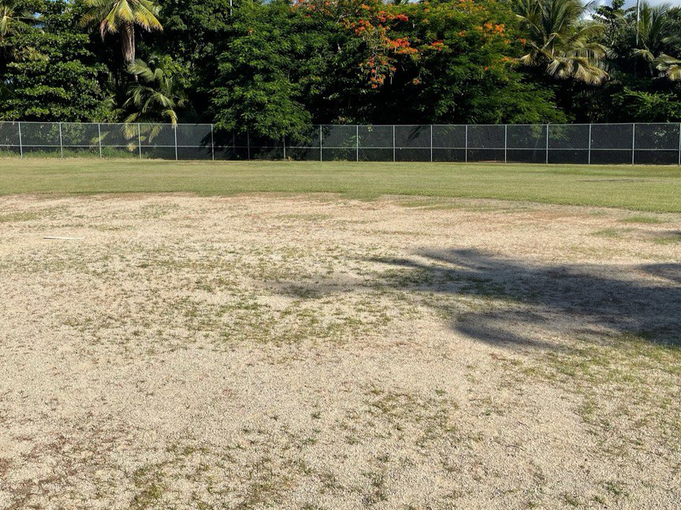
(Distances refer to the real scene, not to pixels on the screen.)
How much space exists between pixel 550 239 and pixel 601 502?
657 cm

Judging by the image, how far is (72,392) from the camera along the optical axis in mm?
3647

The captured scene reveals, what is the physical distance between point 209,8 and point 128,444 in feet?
132

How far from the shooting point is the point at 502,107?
37041 mm

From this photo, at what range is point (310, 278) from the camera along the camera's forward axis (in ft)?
21.4

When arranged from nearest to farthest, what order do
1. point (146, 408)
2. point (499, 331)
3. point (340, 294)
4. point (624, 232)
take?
point (146, 408) → point (499, 331) → point (340, 294) → point (624, 232)

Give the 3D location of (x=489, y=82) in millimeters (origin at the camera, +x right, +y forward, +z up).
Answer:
(7538, 37363, 8775)

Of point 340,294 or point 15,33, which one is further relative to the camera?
point 15,33

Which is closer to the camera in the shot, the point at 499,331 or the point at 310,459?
the point at 310,459

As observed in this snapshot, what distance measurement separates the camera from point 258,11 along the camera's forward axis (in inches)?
1503

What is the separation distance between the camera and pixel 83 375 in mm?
3888

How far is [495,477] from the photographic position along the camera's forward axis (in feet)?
9.23

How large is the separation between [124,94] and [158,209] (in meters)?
31.1

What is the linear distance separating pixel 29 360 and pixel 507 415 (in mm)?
2620

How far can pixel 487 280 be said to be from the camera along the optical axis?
649 centimetres

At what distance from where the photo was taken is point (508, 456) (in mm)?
2987

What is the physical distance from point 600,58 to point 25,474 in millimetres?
43840

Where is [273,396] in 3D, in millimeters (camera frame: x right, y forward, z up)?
(-331, 3637, -688)

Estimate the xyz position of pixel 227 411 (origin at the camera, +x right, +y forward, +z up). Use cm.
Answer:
(-53, 345, -72)

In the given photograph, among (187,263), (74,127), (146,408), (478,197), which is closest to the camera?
(146,408)

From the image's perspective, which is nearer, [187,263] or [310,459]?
[310,459]

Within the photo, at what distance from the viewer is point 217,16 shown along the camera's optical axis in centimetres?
4015

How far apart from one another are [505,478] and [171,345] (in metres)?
2.34
